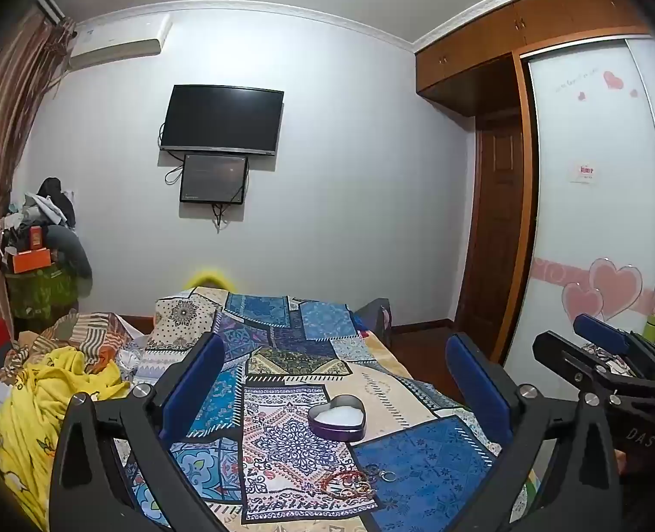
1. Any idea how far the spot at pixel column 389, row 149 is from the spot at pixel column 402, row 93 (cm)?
The distance is about 53.1 centimetres.
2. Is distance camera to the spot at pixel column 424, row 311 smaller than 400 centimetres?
Yes
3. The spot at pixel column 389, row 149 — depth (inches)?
Maybe 70.0 inches.
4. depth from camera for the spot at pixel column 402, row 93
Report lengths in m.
Maybe 1.715 metres.
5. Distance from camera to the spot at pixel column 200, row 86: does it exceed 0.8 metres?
Yes
